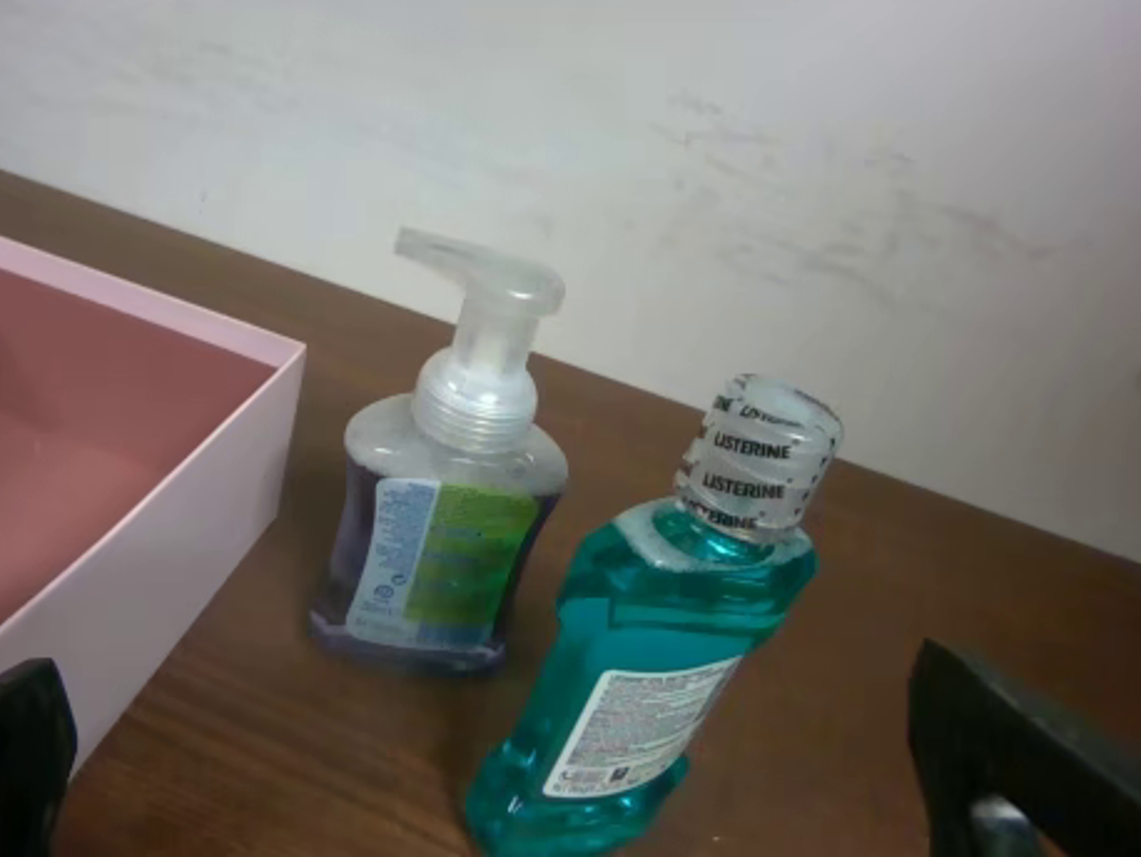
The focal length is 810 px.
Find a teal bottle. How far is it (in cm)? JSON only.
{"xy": [691, 574], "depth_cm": 19.8}
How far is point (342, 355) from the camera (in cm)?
53.0
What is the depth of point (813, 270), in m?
0.560
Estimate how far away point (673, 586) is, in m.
0.198
